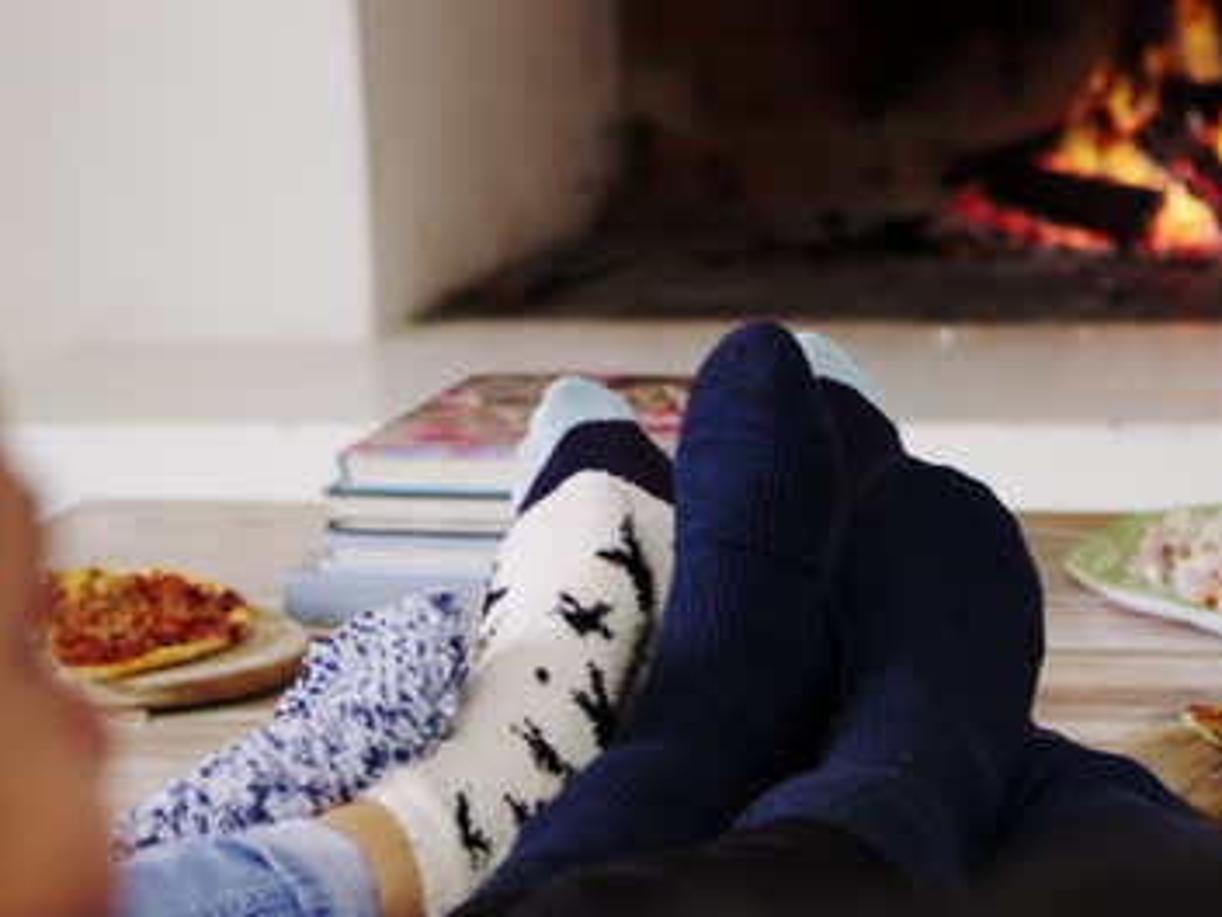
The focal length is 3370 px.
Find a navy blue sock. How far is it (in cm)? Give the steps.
Position in the image: (925, 675)
Opposite edges: (897, 866), (952, 470)
Size in pixels = sqrt((952 - 897)^2 + (866 - 470)^2) = 400 px
True size ≈ 19.3 cm
Distance from the camera = focal length * true size / size in pixels = 3370 * 19.3 / 400 = 162.6 cm
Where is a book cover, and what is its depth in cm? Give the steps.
Position in the image: (487, 432)
Opposite edges: (341, 467), (689, 387)
Size in pixels = sqrt((689 - 341)^2 + (467 - 387)^2) = 357 px
True size ≈ 20.9 cm
Distance from the camera = focal length * true size / size in pixels = 3370 * 20.9 / 357 = 197.3 cm
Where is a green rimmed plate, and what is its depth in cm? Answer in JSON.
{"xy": [1143, 599], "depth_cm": 191.8}
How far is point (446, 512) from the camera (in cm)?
193.7
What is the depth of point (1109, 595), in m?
1.949
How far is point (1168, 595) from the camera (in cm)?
191.7
